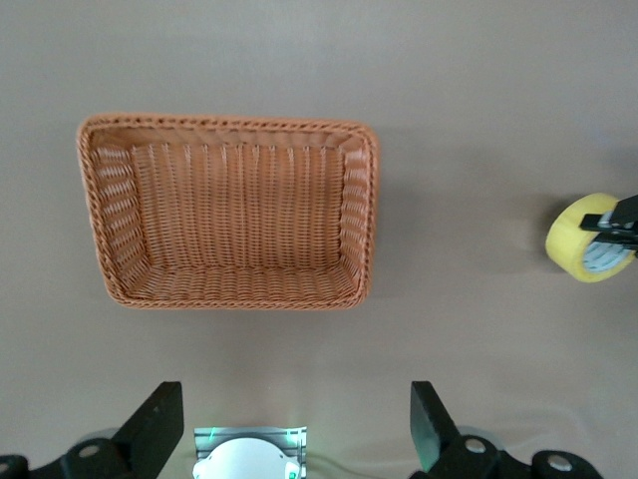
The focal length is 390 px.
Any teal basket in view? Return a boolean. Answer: false
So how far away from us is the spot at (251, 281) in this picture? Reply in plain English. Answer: Looking through the camera, the spot at (251, 281) is about 52.6 centimetres away.
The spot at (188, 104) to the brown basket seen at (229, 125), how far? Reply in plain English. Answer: From the spot at (188, 104) to the brown basket seen at (229, 125) it is 8.5 centimetres.
